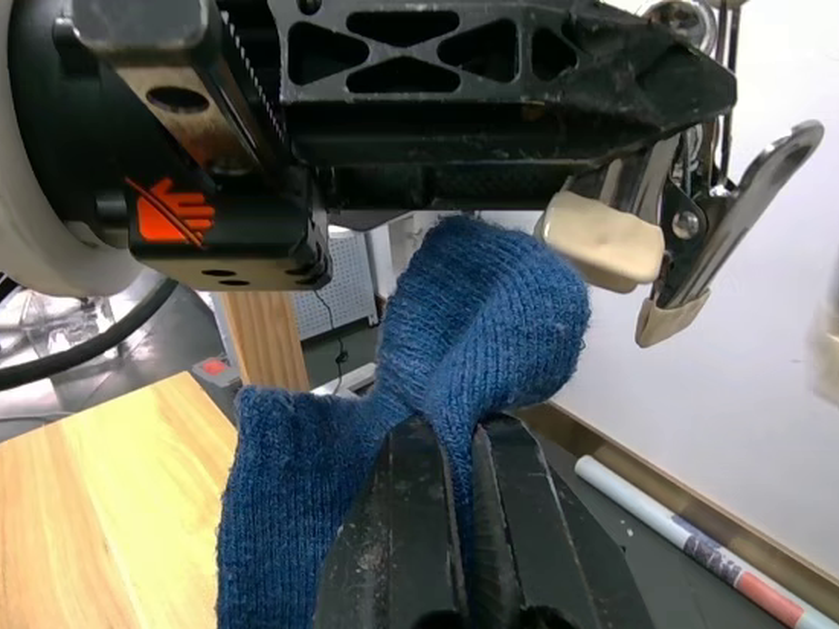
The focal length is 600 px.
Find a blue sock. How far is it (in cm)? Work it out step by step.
Pixel: (484, 324)
Opposite edges: (218, 617), (547, 248)
Size in pixels = sqrt((547 - 218)**2 + (617 - 248)**2) = 494 px
Actual size ~ 8.1 cm
Depth = focal length * actual size / size in pixels = 600 * 8.1 / 494 = 9.8 cm
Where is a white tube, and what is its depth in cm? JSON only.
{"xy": [700, 548], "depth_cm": 101.0}
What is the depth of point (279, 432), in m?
0.10
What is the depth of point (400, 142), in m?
0.09
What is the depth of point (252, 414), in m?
0.11
